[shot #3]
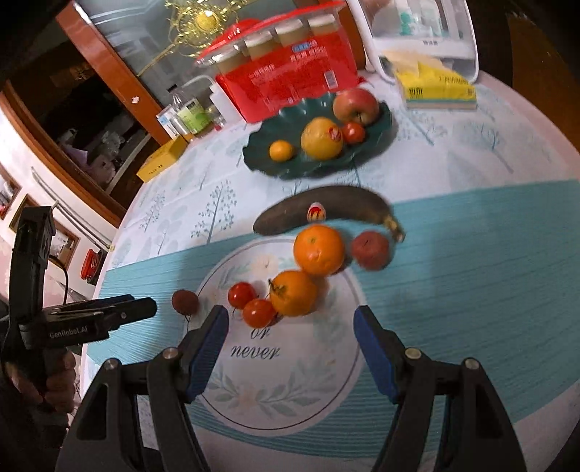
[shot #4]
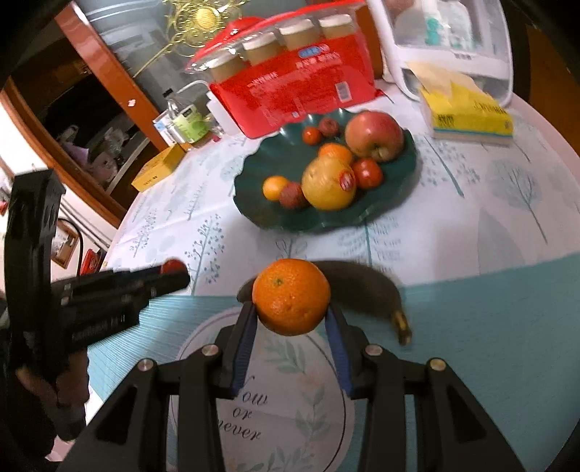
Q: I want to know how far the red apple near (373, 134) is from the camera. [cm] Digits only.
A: 19.8
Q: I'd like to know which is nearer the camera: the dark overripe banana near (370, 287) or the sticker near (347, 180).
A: dark overripe banana
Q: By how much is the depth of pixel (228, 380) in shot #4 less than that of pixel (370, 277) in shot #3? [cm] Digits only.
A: 11.8
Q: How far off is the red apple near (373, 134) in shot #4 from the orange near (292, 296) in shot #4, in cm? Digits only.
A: 19.0
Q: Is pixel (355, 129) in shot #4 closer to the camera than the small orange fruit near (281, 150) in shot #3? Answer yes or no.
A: Yes
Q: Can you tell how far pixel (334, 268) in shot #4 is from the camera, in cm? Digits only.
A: 16.6
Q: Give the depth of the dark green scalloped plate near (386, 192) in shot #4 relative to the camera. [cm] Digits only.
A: 19.8
